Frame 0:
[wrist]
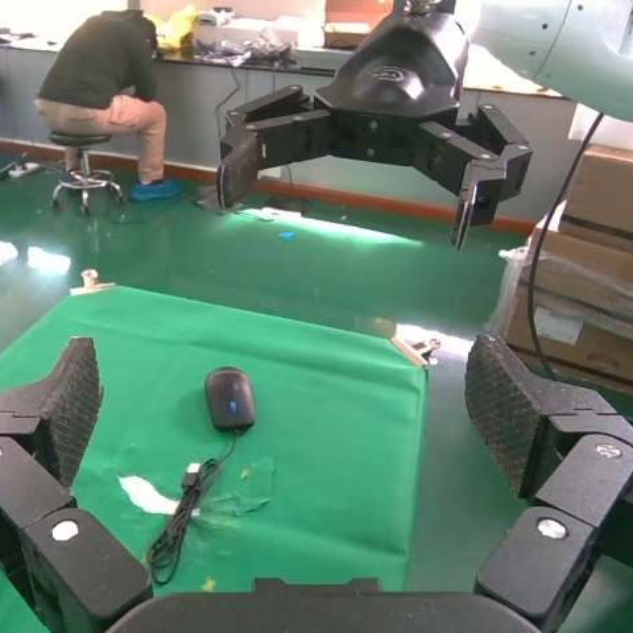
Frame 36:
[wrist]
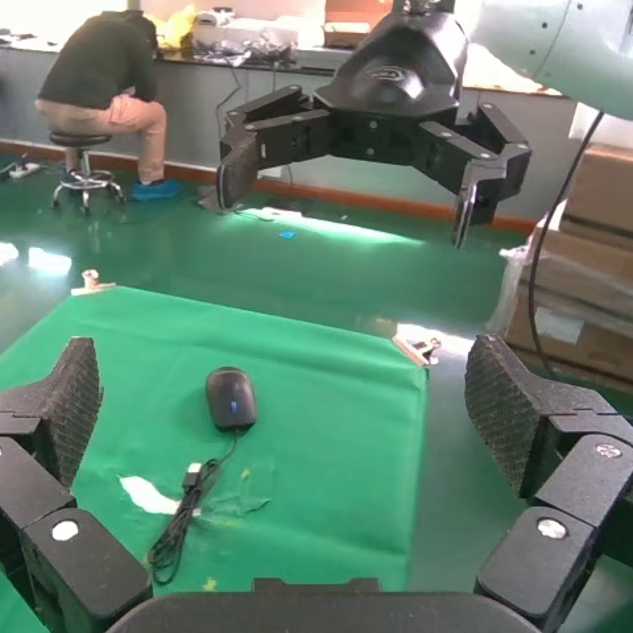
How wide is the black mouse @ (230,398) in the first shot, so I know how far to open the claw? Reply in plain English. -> From the image, the width of the black mouse @ (230,398) in the first shot is estimated at 61mm.
